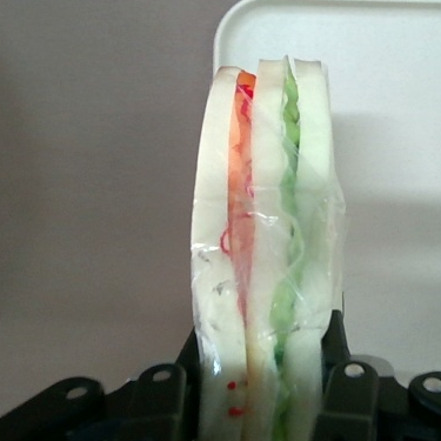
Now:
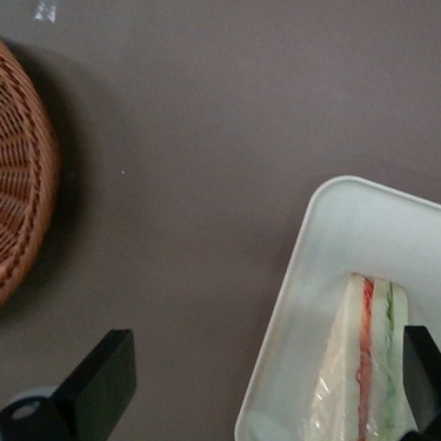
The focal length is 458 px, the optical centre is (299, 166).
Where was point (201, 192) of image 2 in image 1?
[84, 81]
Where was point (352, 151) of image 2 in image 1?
out of view
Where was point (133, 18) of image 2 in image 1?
out of view
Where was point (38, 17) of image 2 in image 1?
out of view
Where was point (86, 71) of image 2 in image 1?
out of view
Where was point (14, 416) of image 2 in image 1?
on the gripper
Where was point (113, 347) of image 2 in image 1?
on the gripper
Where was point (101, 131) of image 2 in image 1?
out of view
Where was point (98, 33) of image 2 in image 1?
out of view
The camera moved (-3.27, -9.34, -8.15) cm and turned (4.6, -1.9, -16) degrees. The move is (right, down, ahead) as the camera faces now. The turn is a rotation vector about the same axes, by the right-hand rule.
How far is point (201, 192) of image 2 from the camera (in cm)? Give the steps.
Match in image 1: (84, 81)
Lens distortion: small
Corrected for the turn = (84, 81) rotated by (-4.6, 1.9, 16) degrees = (131, 67)
Parallax in y = 67 - 192 = -125 px
Pixels from centre = 67 - 166 = -99 px
Depth = (focal length × move down - pixels from centre × move ahead) / parallax = (458 × (-9.34) - (-99) × (-8.15)) / (-125) = (-4277.72 - 806.85) / (-125) = -5084.57 / (-125) = 40.7 cm
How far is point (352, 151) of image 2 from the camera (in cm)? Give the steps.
Match in image 1: out of view, so can't triangulate
Depth ≈ 38.5 cm
